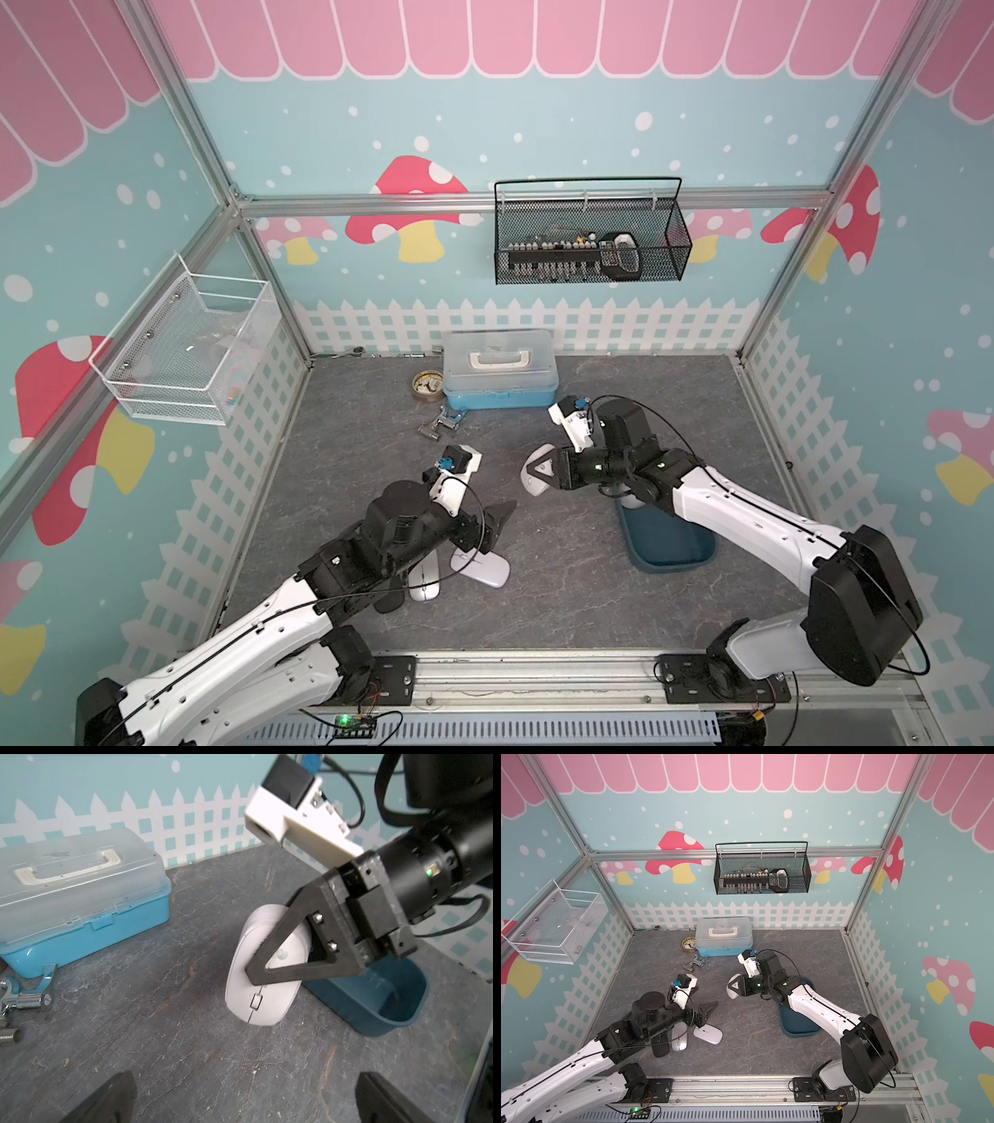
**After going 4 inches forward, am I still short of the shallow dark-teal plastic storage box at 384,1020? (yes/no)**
Yes

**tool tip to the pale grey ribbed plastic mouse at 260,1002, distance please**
4.0 inches

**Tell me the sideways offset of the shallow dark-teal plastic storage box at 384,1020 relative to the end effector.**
Right 7.8 inches

